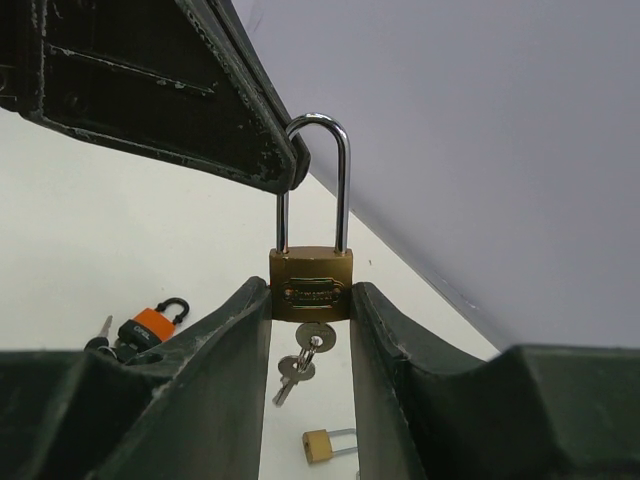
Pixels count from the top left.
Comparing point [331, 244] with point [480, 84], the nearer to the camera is point [480, 84].
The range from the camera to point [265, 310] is 127mm.
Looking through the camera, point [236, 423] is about 83mm away.
